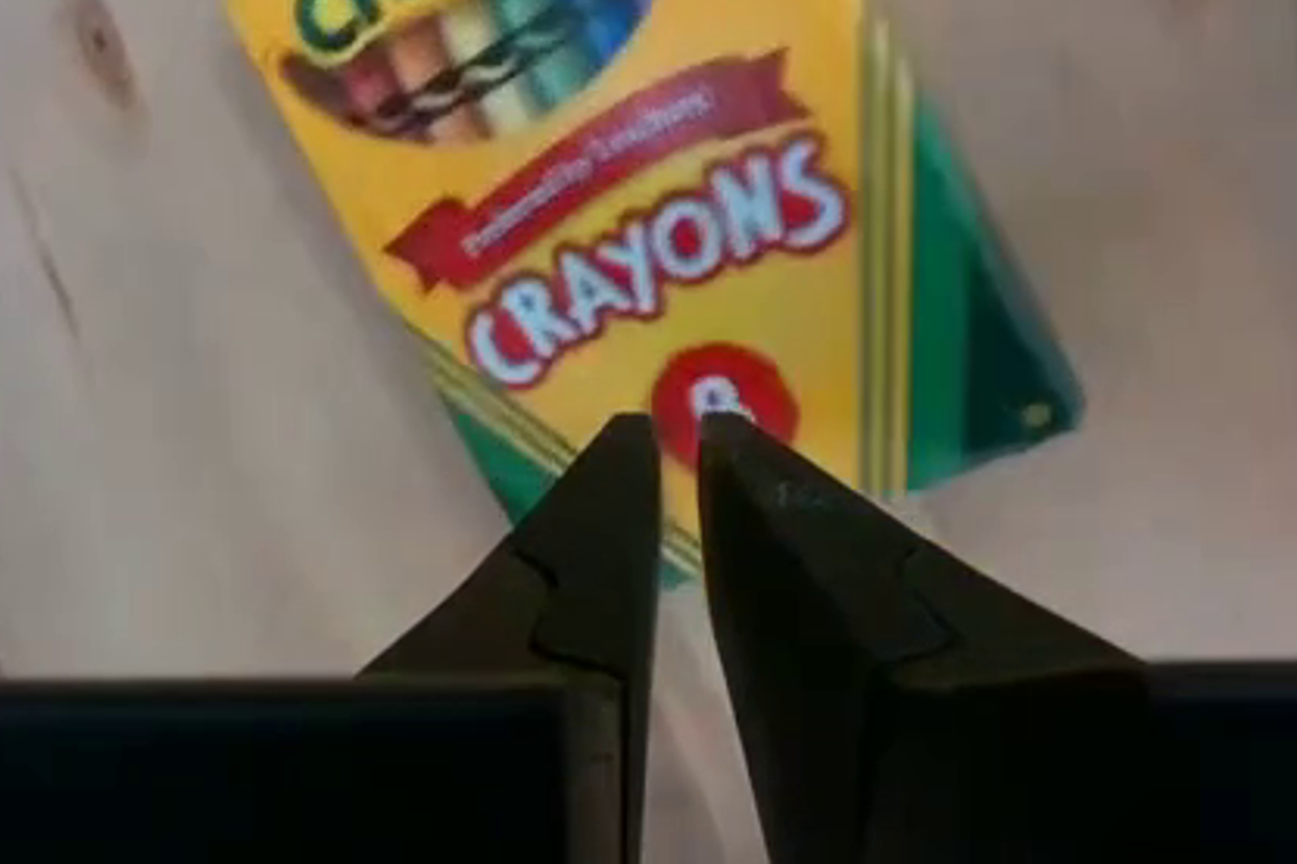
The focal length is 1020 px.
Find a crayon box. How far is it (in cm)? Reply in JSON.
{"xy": [562, 32], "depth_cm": 12.0}
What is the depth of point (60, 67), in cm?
15.8
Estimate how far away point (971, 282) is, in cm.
11.3
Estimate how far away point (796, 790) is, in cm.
7.7
